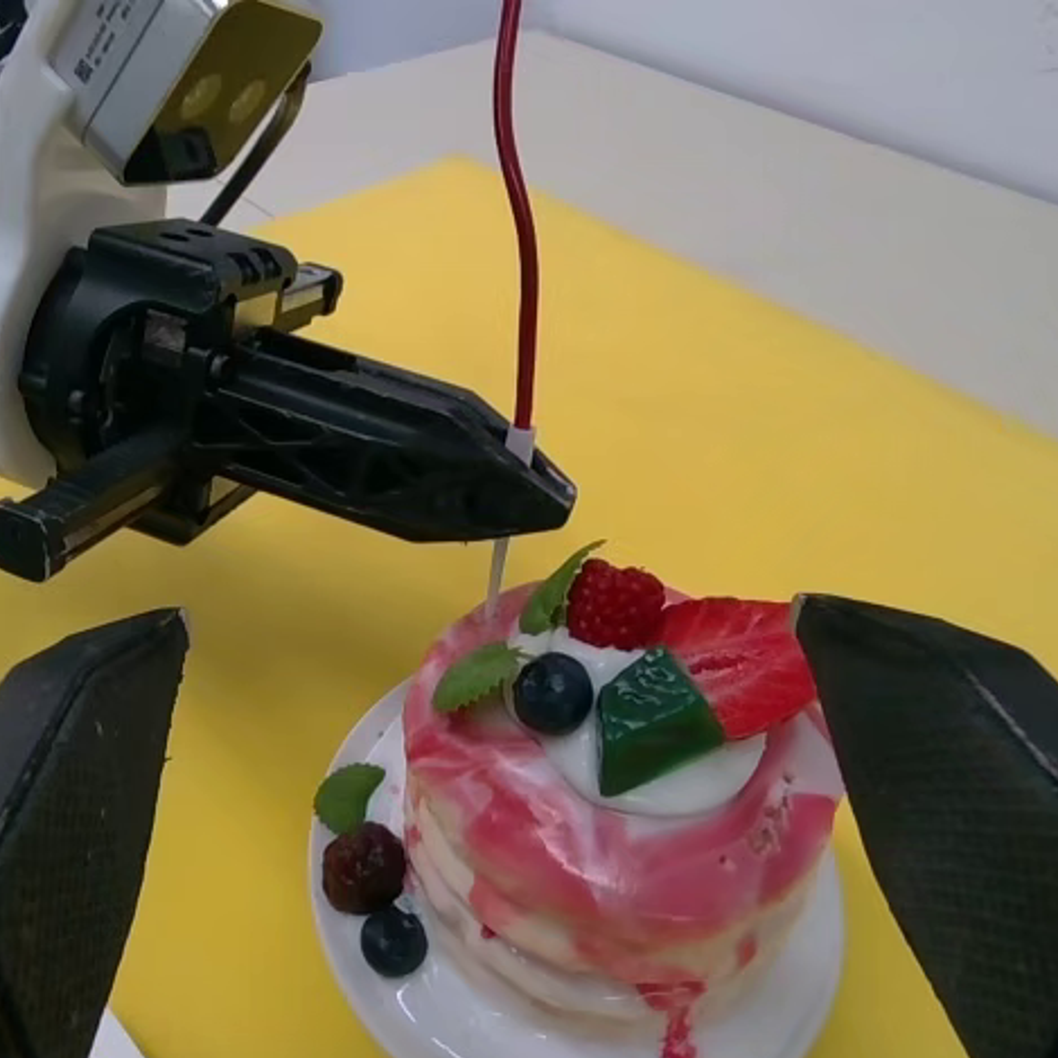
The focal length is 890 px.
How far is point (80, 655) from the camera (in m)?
0.078
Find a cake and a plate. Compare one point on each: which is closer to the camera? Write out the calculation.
Cake: pixel (623, 788), depth ≈ 15.2 cm
Plate: pixel (447, 1027), depth ≈ 18.1 cm
Comparison: 15.2 < 18.1
Answer: cake
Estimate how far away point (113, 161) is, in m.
0.158
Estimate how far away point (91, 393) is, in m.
0.167
